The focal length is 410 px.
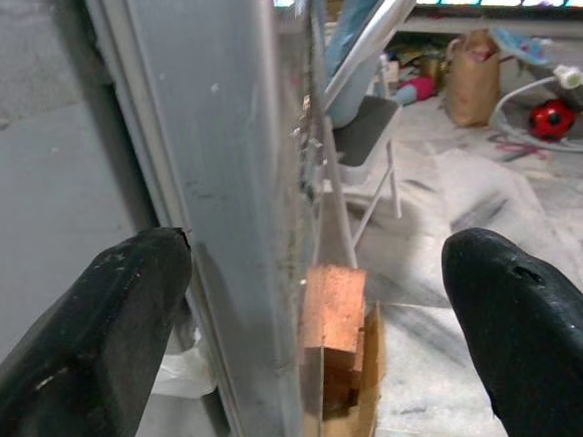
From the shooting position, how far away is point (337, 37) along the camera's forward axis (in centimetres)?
75.9

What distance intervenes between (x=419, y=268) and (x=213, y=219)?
1047 mm

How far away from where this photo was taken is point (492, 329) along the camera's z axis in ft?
0.26

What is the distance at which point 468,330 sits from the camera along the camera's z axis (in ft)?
0.29

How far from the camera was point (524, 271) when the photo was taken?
0.243 ft

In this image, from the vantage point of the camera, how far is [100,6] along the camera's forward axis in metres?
0.08

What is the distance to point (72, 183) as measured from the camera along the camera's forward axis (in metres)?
0.10

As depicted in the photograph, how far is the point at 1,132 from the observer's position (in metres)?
0.10

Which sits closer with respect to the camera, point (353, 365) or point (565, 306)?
point (565, 306)

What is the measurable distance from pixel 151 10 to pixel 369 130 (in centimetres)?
90.6

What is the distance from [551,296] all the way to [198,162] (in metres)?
0.08

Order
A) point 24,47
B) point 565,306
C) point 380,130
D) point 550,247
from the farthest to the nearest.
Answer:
point 550,247, point 380,130, point 24,47, point 565,306

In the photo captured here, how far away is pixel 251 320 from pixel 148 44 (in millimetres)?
88

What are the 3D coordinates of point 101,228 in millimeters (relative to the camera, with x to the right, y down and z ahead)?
(-50, 3, 107)

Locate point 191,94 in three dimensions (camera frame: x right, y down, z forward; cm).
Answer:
(-2.2, -2.7, 9.0)

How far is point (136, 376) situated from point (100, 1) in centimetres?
7.2

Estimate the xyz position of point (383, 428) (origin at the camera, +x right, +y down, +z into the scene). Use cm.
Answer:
(19.5, 44.5, 84.5)

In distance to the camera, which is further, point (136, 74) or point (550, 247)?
point (550, 247)

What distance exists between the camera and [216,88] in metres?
0.09

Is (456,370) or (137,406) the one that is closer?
(137,406)

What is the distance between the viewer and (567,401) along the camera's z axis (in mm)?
60

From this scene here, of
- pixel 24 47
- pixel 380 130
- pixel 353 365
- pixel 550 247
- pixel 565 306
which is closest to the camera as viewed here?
pixel 565 306
